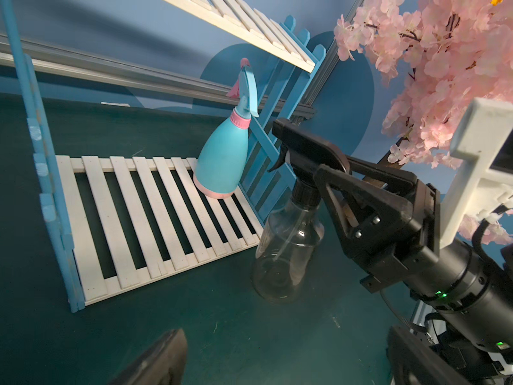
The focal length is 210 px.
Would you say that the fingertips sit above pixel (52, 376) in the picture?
Yes.
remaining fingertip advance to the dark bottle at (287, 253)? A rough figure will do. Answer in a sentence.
In the pointing direction, the distance still to close between the jaws and the dark bottle at (287, 253) is 14 centimeters.
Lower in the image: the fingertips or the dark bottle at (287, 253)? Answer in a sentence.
In the image, the fingertips appear lower than the dark bottle at (287, 253).
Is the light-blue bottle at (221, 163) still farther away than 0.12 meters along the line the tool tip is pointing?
yes
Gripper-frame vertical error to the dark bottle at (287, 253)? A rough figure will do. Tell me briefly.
It's 7 centimeters down.
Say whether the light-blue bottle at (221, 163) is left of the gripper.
yes
